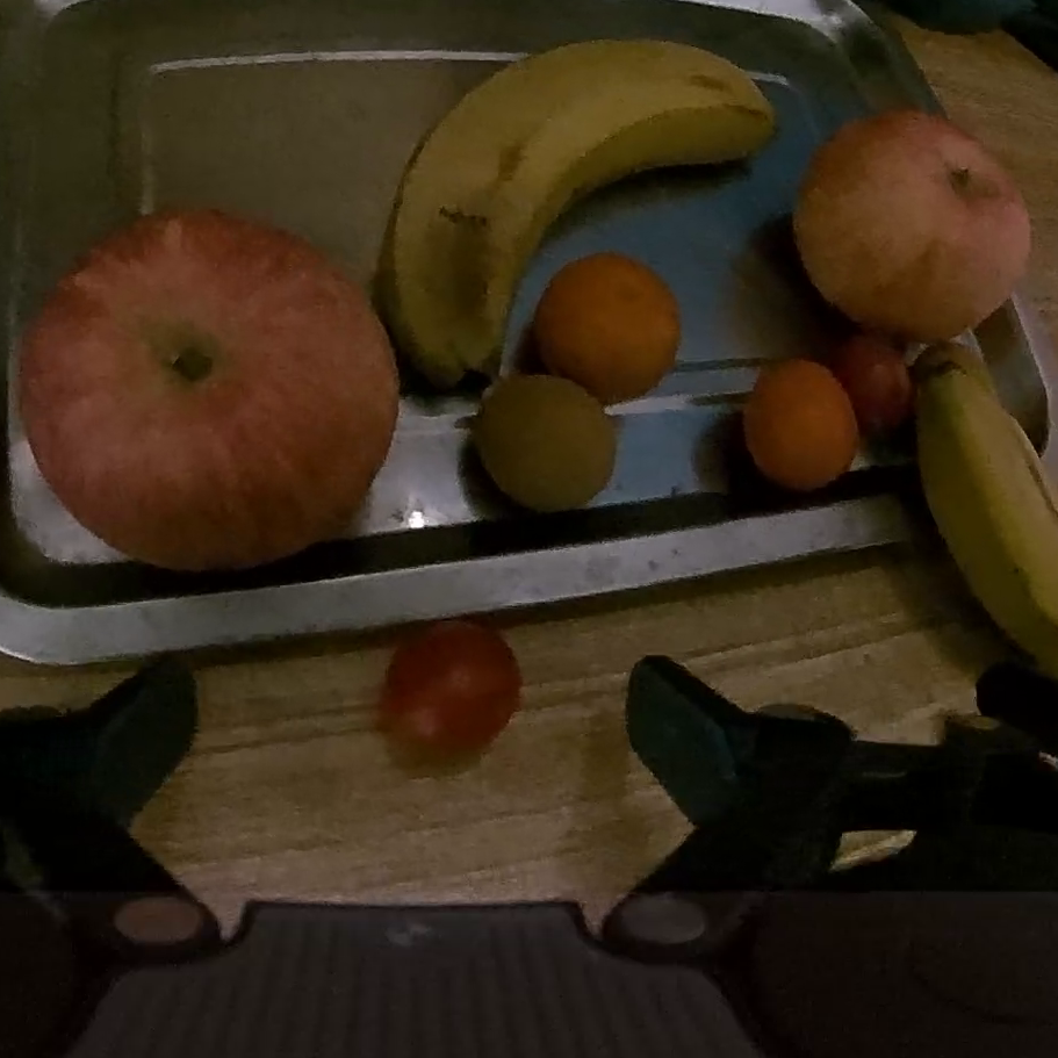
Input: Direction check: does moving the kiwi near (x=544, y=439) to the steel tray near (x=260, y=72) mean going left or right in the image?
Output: Left
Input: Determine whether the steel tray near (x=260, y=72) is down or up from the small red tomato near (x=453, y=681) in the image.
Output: Up
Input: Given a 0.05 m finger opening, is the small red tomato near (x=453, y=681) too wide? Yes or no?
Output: No
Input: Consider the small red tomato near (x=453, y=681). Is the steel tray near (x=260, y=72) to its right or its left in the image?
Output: Left
